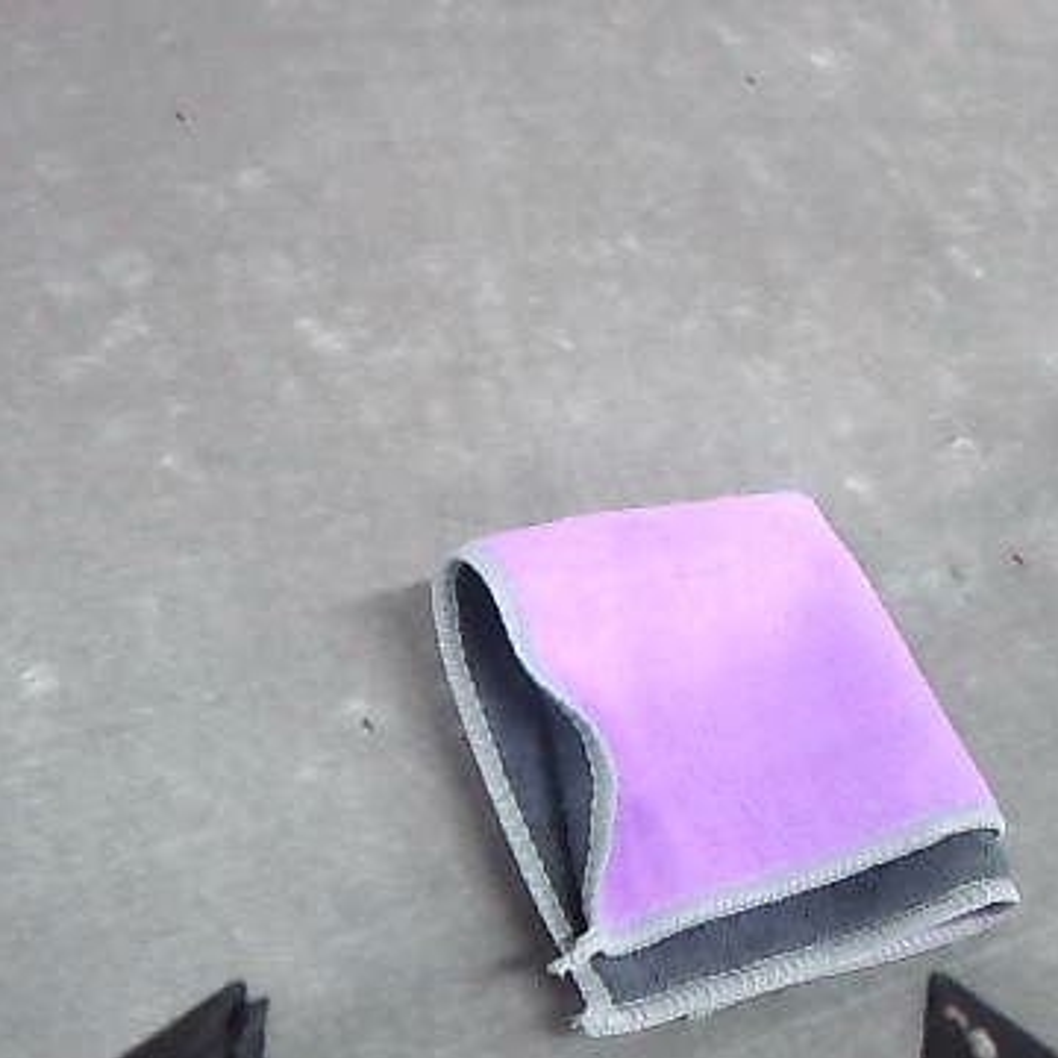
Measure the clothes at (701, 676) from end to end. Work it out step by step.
Physical size ≈ 13.6 cm
Edge pixels: (649, 510), (799, 983)
Apparent size = √((799 - 649)² + (983 - 510)²) = 496 px
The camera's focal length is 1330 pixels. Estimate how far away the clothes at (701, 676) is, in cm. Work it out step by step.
Distance = focal length · physical size / apparent size = 1330 · 13.6 / 496 = 36.5 cm
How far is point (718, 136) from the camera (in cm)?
51.6
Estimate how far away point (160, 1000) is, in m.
0.30
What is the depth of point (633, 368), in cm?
43.9
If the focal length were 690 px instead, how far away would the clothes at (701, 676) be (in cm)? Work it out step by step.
Distance = focal length · physical size / apparent size = 690 · 13.6 / 496 = 18.9 cm
